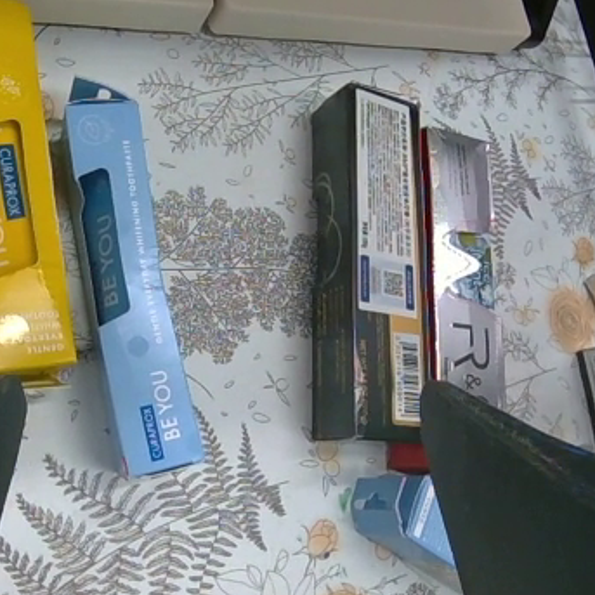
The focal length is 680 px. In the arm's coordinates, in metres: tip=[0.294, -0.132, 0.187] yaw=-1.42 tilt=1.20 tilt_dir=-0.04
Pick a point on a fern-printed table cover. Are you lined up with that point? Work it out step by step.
Fern-printed table cover: pixel (210, 592)
Where the gripper would land if lowered vertically: (50, 445)
Gap right in the image ~ 0.077 m
Gap up in the image ~ -0.063 m
Image right, in the arm's axes = (cos(yaw), sin(yaw)) = (cos(-1.42), sin(-1.42)) = (0.150, -0.989)
Image up, in the arm's axes = (-sin(yaw), cos(yaw)) = (0.989, 0.150)
Move = gap right * image right + gap up * image up = 0.077 * (0.150, -0.989) + (-0.063) * (0.989, 0.150) = (-0.051, -0.086) m
Goal = tip + move = (0.294, -0.132) + (-0.051, -0.086) = (0.243, -0.218) m
Length of the move = sqrt((-0.051)**2 + (-0.086)**2) = 0.100 m
Lined up (within 0.02 m)? 0.100 >= 0.02, so no
